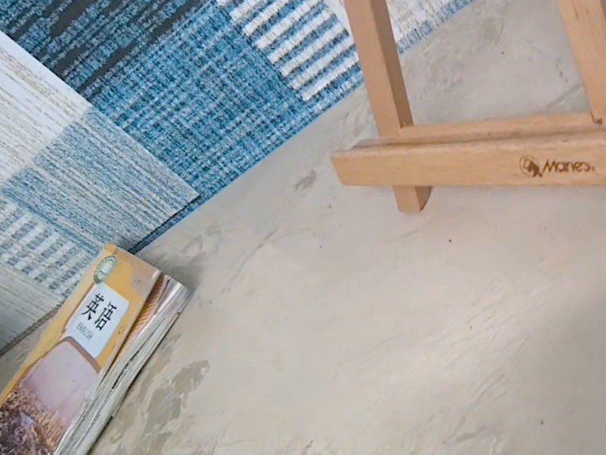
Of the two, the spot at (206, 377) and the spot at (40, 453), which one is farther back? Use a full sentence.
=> Seen from the camera, of the spot at (206, 377) and the spot at (40, 453) the further one is the spot at (40, 453).
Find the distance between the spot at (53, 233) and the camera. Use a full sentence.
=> The distance between the lens and the spot at (53, 233) is 26.0 inches.
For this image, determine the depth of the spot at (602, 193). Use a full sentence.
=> From the lens, the spot at (602, 193) is about 10.8 inches away.
